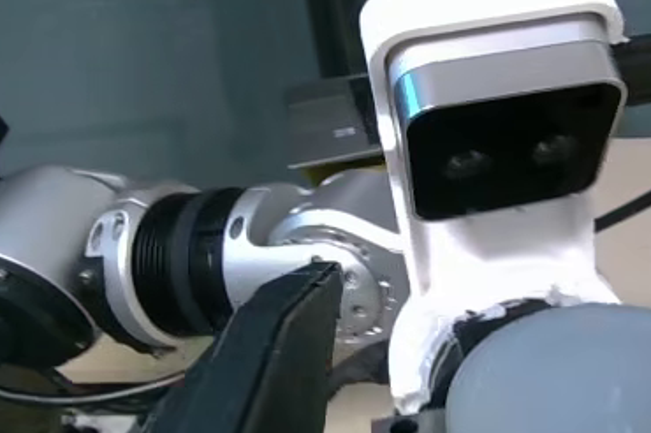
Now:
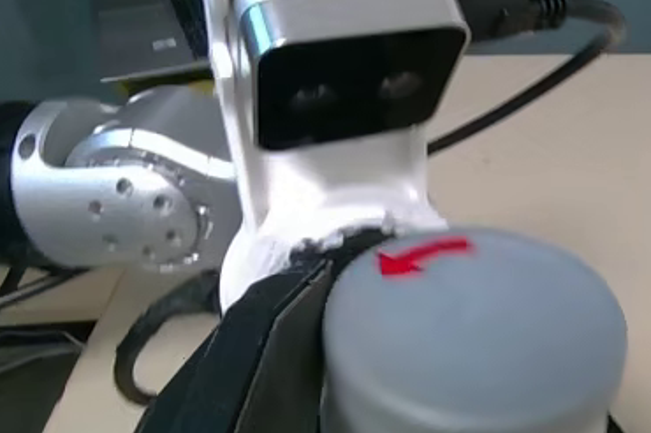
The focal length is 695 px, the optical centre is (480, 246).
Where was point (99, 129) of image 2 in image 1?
[296, 210]
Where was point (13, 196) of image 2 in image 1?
[223, 273]
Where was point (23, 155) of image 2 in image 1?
[233, 236]
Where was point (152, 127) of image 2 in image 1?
[340, 207]
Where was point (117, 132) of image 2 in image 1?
[310, 213]
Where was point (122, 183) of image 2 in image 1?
[314, 260]
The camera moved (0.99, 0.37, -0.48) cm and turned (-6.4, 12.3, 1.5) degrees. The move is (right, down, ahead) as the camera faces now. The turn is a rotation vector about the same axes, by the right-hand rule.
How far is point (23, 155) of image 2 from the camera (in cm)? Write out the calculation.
Match in image 1: (233, 236)
Lens distortion: small
Without the rotation = (233, 236) rotated by (6.4, -12.3, -1.5) degrees = (44, 162)
Disparity in x = 44 - 23 = 21 px
Pixels from centre = 44 - 480 = -436 px
Depth = (focal length * move right - pixels from centre * move ahead) / disparity = (695 * 0.99 - (-436) * (-0.48)) / 21 = (688.05 - 209.28) / 21 = 478.77 / 21 = 22.8 cm
